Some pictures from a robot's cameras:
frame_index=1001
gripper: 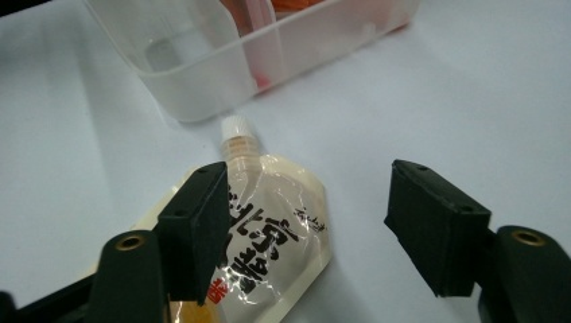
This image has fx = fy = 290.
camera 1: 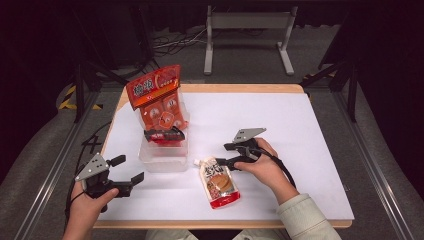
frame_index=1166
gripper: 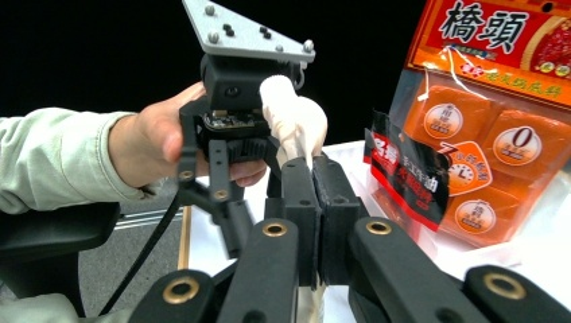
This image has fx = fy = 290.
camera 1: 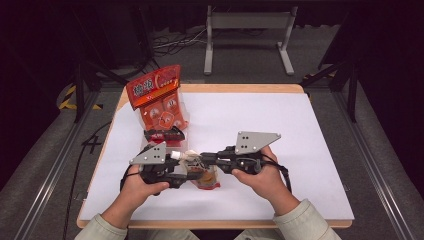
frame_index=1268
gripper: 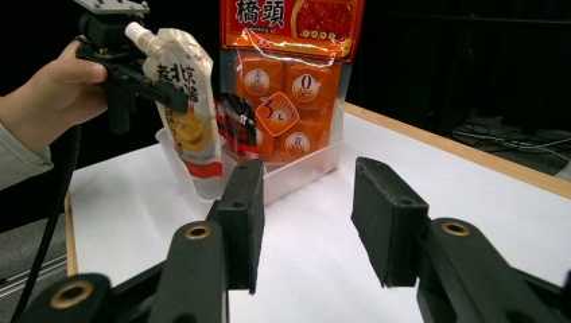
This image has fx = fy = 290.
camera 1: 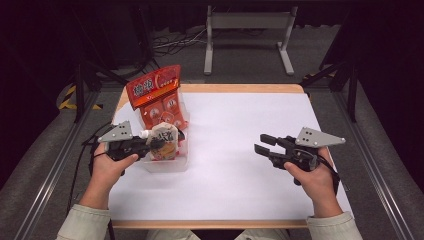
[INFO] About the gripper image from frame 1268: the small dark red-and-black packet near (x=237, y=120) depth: 0.335 meters.
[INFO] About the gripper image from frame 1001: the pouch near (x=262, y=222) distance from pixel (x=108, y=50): 0.241 meters.
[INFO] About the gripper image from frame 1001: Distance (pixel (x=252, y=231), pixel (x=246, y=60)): 0.103 meters.
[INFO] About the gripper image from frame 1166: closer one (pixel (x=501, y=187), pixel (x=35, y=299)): Pixel (x=501, y=187).
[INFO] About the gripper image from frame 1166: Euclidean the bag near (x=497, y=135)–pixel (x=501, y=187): 0.053 meters.
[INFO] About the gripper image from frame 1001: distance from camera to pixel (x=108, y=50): 0.270 meters.
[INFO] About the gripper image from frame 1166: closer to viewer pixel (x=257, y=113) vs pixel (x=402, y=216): Pixel (x=257, y=113).
